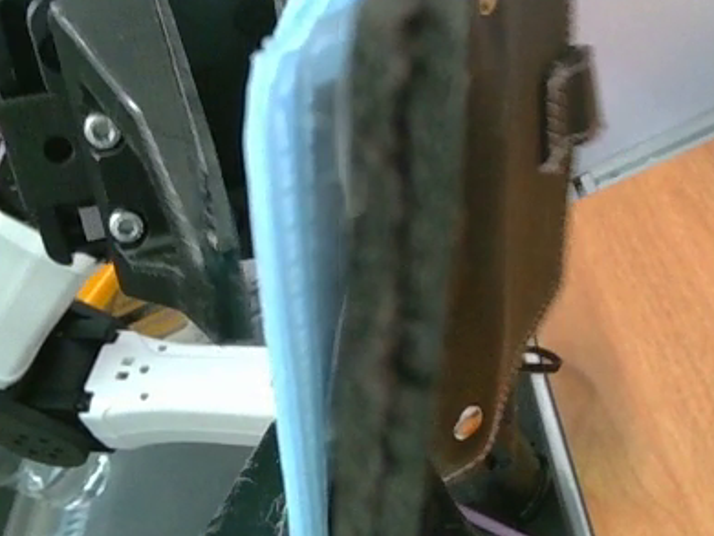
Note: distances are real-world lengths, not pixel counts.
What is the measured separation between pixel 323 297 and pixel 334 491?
1.7 cm

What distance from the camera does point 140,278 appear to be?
14.9 cm

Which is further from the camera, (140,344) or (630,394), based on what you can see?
(630,394)

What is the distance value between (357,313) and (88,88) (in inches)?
3.61

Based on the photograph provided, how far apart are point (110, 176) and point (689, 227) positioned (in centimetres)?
50.4

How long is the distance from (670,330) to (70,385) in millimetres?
400

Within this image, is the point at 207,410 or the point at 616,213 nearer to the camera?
the point at 207,410

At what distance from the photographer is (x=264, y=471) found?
7.7cm

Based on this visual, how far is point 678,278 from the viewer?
0.530m

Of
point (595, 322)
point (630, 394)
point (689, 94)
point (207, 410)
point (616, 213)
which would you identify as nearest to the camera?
point (207, 410)

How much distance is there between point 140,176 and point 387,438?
10.3 cm

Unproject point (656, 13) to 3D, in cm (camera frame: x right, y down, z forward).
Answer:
(24.9, -21.2, 58.8)

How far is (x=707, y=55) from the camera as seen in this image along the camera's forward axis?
618 mm

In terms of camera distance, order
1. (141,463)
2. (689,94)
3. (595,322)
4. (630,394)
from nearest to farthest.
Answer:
(630,394)
(595,322)
(689,94)
(141,463)

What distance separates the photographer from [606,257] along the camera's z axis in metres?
0.574

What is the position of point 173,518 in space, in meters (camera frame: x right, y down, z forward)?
(-0.163, 0.221, 0.650)

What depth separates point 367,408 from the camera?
0.205 ft

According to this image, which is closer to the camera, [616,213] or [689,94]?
[616,213]

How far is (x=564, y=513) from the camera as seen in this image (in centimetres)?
47.4

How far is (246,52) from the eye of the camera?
0.139 metres

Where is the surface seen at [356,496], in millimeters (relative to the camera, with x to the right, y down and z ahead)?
(0, 20, 64)

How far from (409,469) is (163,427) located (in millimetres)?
408

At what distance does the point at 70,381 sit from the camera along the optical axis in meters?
0.447
